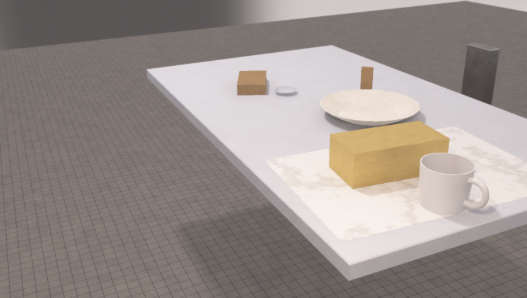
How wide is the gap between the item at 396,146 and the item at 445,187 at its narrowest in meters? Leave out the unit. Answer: 0.055
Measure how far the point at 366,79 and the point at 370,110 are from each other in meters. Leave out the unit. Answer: 0.107
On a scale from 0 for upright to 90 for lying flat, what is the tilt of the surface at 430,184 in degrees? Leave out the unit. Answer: 3
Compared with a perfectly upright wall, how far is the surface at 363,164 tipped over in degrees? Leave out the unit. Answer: 0
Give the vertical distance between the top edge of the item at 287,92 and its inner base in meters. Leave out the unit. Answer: 0.008
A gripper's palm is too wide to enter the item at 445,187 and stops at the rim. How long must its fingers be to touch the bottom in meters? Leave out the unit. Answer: 0.069
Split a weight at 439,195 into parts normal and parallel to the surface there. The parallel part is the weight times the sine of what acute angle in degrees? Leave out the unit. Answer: 86
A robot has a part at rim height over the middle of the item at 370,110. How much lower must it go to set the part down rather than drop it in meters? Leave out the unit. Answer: 0.026
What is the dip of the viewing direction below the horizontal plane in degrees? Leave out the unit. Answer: 23
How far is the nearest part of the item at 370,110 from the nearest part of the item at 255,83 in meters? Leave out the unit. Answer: 0.180
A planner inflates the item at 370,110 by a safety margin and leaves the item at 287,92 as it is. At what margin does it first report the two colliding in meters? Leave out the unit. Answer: 0.120
